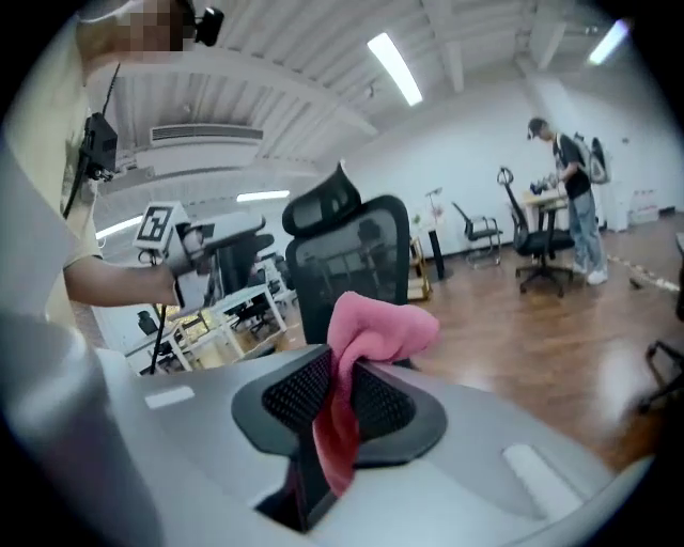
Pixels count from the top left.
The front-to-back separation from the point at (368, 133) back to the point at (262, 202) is 1.2 metres.
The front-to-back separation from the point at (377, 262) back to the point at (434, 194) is 1.7 metres.
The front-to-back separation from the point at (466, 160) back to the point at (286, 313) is 1.1 metres.
